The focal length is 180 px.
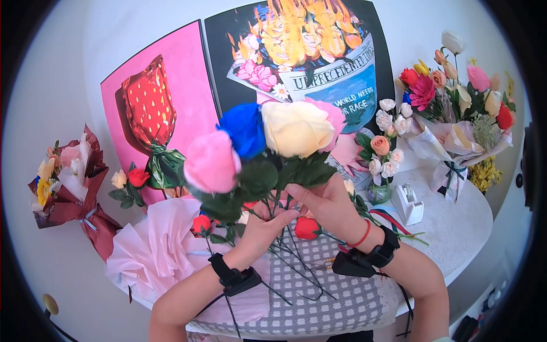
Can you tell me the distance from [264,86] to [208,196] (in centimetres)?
29.8

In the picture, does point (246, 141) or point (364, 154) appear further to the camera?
point (364, 154)

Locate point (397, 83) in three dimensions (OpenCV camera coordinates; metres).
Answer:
(0.360, -0.238, 0.356)

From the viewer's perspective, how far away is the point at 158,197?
0.519m

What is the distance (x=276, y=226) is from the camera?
23.2 centimetres

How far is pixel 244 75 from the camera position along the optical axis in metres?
0.373

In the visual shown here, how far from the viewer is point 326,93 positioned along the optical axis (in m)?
0.372

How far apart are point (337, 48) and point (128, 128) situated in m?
0.649

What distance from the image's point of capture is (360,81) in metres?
0.348

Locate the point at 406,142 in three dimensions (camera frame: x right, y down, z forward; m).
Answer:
(0.352, -0.064, 0.347)

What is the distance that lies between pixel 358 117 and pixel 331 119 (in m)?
0.286

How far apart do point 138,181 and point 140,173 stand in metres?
0.028

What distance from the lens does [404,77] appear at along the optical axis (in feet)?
0.975

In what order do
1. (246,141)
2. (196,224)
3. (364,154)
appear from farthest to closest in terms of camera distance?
1. (196,224)
2. (364,154)
3. (246,141)

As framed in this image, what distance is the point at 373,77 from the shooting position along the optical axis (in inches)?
13.35

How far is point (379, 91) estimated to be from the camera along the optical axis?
1.144ft

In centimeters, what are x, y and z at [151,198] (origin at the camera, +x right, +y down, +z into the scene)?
(-42.6, 11.3, 51.7)

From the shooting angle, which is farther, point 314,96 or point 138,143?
point 138,143

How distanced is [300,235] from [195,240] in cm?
26.5

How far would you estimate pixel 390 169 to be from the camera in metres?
0.335

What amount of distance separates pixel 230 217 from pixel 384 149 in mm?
334

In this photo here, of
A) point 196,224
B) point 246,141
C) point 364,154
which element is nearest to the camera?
point 246,141
